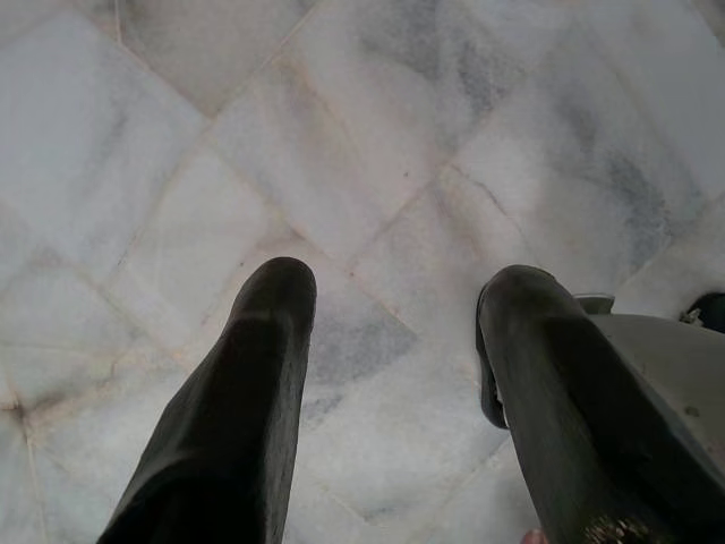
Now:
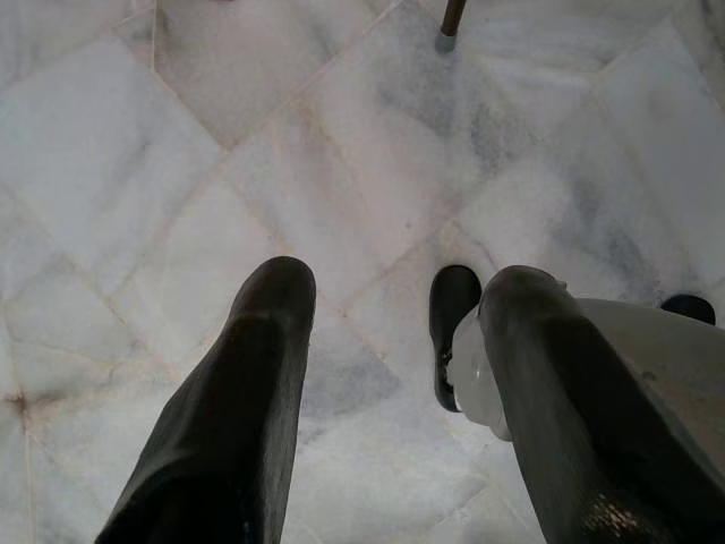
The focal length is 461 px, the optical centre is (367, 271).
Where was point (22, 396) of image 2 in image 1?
[18, 403]
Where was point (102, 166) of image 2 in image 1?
[78, 149]
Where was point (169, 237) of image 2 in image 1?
[158, 215]
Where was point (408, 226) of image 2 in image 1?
[406, 174]
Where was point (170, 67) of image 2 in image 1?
[139, 37]
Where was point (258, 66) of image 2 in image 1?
[233, 27]
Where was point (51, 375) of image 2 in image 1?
[48, 377]
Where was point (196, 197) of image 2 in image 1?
[182, 171]
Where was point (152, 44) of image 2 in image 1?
[116, 16]
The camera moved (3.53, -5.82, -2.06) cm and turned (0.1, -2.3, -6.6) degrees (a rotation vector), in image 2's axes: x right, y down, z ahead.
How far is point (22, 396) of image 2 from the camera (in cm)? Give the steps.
Match in image 1: (18, 403)
Lens distortion: small
Corrected for the turn = (18, 403) rotated by (-0.1, 2.3, 6.6) degrees = (34, 361)
Shift in y = 361 − 396 = -35 px
Pixels from centre = 361 − 271 = 90 px
Depth = (focal length × move down − pixels from centre × move ahead) ÷ shift = (461 × (-5.82) − 90 × (-2.06)) ÷ (-35) = (-2683.02 − (-185.4)) ÷ (-35) = -2497.62 ÷ (-35) = 71.4 cm
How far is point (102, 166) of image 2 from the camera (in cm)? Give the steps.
Match in image 1: (78, 149)
Lens distortion: small
Corrected for the turn = (78, 149) rotated by (-0.1, 2.3, 6.6) degrees = (119, 122)
Shift in y = 122 − 166 = -44 px
Pixels from centre = 122 − 271 = -149 px
Depth = (focal length × move down − pixels from centre × move ahead) ÷ shift = (461 × (-5.82) − (-149) × (-2.06)) ÷ (-44) = (-2683.02 − 306.94) ÷ (-44) = -2989.96 ÷ (-44) = 68.0 cm
